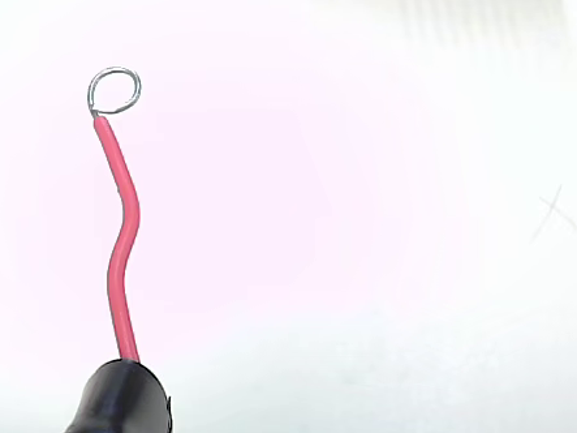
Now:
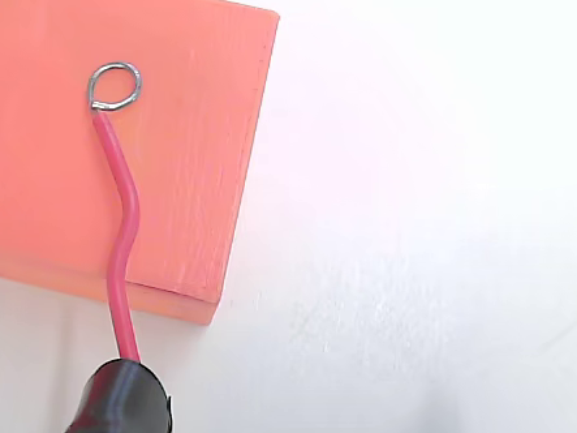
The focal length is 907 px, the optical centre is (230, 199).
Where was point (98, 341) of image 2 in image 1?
out of view
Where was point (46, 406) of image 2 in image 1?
out of view
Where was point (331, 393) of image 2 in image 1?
out of view
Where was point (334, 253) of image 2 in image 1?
out of view
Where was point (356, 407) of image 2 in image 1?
out of view
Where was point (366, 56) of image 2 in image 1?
out of view
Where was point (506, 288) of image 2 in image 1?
out of view
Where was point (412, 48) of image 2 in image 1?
out of view
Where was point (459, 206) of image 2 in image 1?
out of view
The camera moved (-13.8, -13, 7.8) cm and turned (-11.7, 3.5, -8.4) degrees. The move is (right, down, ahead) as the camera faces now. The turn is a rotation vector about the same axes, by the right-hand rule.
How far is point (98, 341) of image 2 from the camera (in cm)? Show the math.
Same point in image 1: out of view, so can't triangulate
Depth ≈ 16.9 cm
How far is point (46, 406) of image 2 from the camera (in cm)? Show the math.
Same point in image 1: out of view, so can't triangulate
Depth ≈ 16.6 cm
